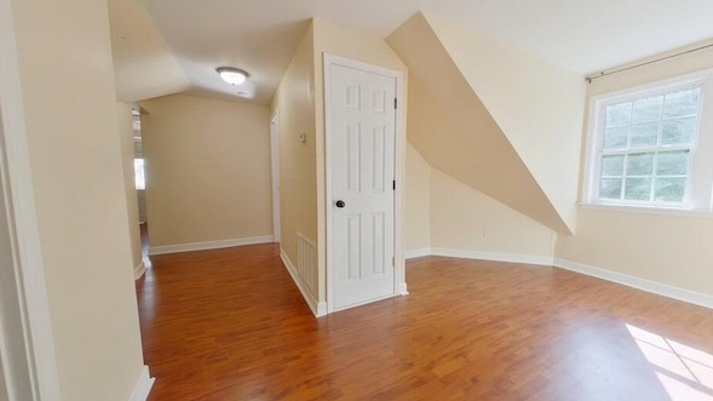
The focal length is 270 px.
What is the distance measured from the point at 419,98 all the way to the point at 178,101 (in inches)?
140

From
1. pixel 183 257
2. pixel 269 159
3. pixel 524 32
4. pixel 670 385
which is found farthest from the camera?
pixel 269 159

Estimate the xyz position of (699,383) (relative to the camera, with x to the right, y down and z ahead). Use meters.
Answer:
(1.97, 1.05, 1.44)

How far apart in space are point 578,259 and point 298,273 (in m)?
3.43

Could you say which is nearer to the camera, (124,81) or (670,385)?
(670,385)

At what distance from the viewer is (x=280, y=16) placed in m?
2.07

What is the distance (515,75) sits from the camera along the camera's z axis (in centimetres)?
253

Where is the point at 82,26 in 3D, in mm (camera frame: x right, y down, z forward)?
(-1100, -703, 1149)

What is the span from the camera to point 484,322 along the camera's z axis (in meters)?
2.13

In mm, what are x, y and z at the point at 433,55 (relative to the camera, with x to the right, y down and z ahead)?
(668, -1233, 2283)

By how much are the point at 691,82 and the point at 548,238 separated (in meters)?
2.01

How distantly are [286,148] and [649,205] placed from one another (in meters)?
4.01

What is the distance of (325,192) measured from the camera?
2227 millimetres

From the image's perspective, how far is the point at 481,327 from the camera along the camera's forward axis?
6.75 ft

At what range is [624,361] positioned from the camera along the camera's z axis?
164 cm

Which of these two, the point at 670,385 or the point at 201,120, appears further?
the point at 201,120

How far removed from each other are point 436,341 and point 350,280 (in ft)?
2.82

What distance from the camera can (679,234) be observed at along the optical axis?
2.47m

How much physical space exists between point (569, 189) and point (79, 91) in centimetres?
421

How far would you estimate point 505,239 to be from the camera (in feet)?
12.1

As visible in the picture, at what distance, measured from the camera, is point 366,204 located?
2.45m

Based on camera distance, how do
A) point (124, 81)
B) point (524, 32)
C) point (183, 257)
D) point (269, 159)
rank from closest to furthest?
point (524, 32) → point (124, 81) → point (183, 257) → point (269, 159)
